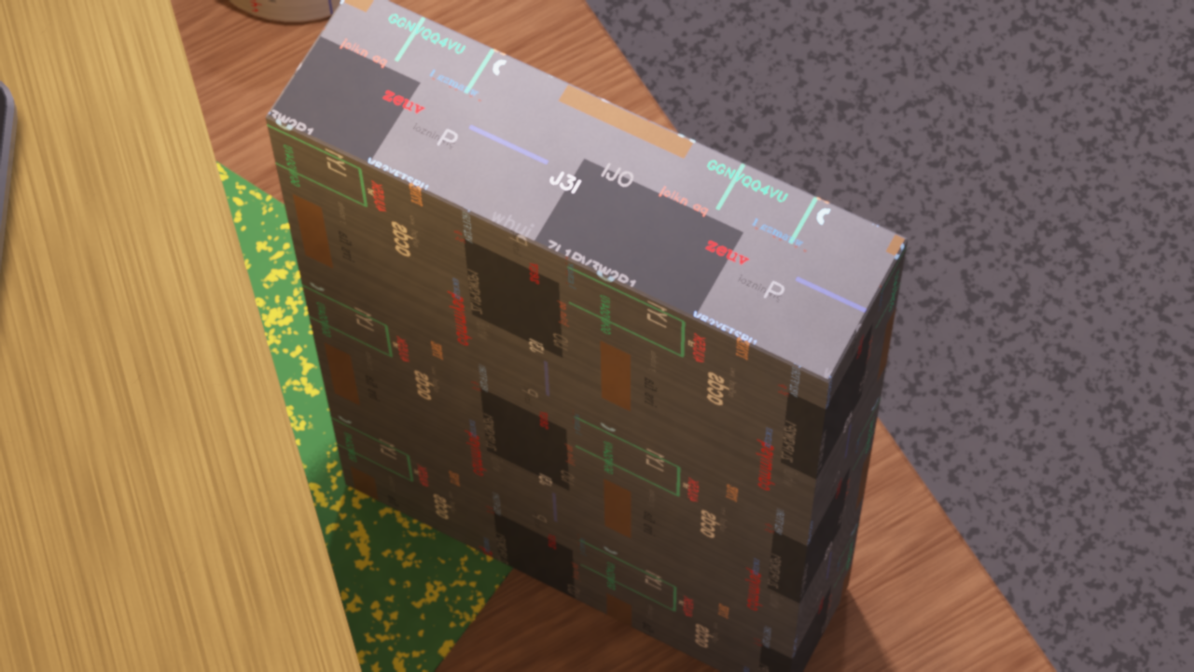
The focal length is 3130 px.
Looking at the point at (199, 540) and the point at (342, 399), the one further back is the point at (342, 399).
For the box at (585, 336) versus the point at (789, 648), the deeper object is the point at (789, 648).
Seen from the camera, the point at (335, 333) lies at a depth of 108.9 cm.
